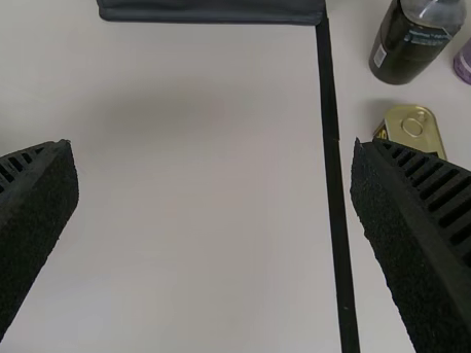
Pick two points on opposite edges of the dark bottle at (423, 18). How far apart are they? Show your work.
Real size ≈ 7.1 cm
Endpoints: (391, 2), (455, 34)
Size in pixels = √((455 − 391)² + (34 − 2)²) = 72 px
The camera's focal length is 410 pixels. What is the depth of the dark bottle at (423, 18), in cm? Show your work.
Distance from the camera = focal length × real size / size in pixels = 410 × 7.1 / 72 = 40.4 cm
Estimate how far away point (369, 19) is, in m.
0.548
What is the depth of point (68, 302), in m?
0.396
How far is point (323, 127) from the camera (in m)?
0.480
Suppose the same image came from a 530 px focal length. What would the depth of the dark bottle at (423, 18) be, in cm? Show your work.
Distance from the camera = focal length × real size / size in pixels = 530 × 7.1 / 72 = 52.3 cm
